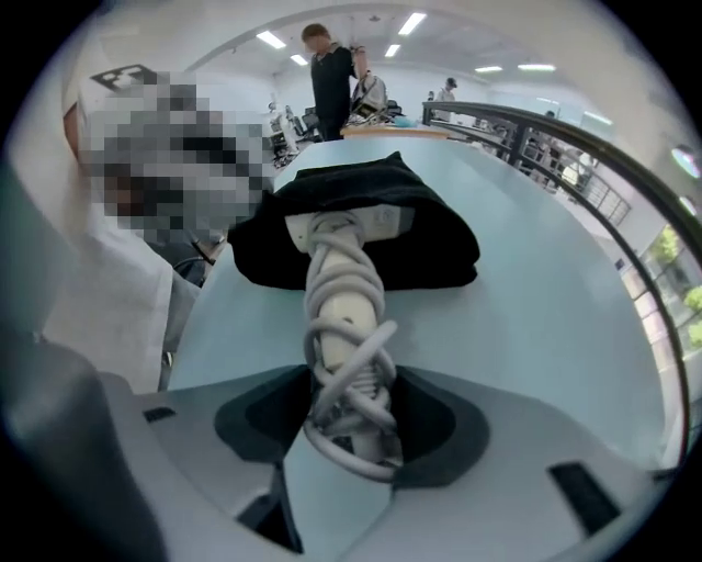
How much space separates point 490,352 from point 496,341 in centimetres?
1.3

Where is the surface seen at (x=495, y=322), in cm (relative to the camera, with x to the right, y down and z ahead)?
(14.1, 3.8, 13.2)

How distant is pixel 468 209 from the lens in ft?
0.800

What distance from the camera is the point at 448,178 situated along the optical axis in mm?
316

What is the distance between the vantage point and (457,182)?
0.995ft

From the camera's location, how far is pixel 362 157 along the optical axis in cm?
41.7

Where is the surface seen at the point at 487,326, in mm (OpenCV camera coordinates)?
(130, 42, 131)

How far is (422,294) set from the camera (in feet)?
0.528

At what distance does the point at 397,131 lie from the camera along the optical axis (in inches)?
36.28

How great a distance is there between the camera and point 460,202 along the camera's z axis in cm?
25.6

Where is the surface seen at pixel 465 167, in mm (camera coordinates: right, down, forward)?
(328, -335, 366)

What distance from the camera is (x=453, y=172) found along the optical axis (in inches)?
13.25

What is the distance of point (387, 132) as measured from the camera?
3.047 ft

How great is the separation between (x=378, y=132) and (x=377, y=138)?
0.566m
